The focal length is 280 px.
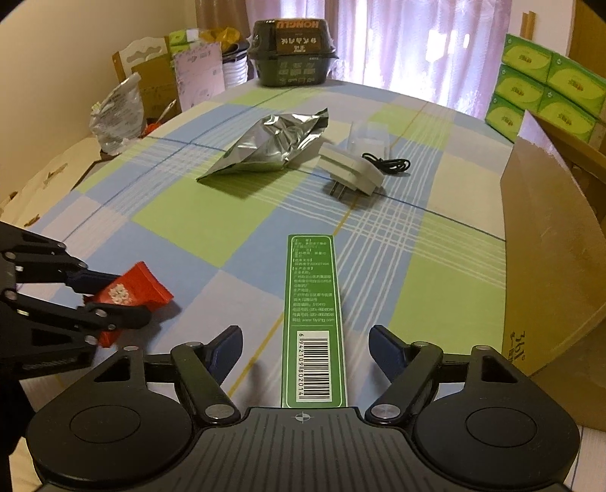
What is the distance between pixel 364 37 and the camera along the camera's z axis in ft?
3.635

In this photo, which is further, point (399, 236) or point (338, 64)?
point (338, 64)

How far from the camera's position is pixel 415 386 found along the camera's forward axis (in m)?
0.066

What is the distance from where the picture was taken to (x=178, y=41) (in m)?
1.022

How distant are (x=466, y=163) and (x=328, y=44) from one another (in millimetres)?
428

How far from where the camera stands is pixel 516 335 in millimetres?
166

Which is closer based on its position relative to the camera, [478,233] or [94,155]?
[478,233]

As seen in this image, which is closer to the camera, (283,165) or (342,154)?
(342,154)

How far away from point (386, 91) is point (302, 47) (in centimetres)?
23.4

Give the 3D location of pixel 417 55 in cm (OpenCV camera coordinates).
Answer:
(59.0, -105.6, 107.3)

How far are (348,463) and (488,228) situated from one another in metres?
0.323

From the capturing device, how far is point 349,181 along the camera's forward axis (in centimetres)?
26.9

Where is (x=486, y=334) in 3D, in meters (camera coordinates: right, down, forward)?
(0.153, 0.060, 0.194)

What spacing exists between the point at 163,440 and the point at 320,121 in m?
0.385

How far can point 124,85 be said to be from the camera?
2.642 feet

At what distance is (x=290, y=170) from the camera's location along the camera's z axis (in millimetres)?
341

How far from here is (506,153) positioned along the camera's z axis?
41.5 centimetres
